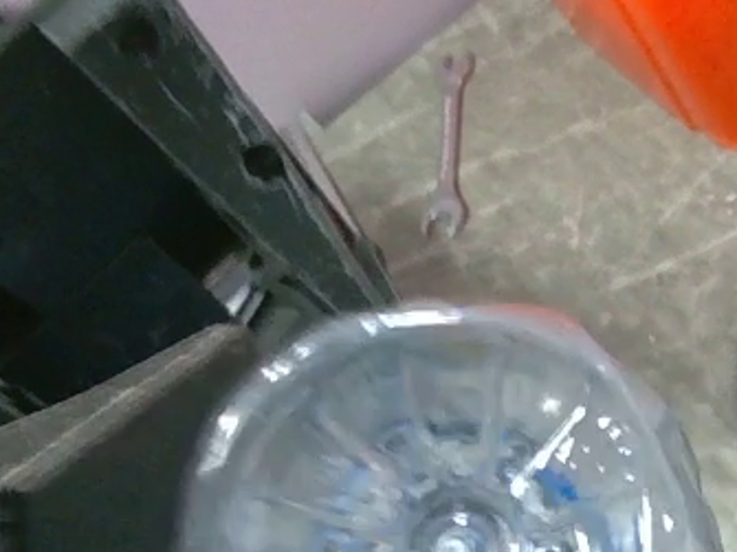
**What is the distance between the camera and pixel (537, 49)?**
71.6 centimetres

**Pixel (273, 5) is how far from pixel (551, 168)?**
25.8 centimetres

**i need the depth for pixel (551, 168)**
65.6 centimetres

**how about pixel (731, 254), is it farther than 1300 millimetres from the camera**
No

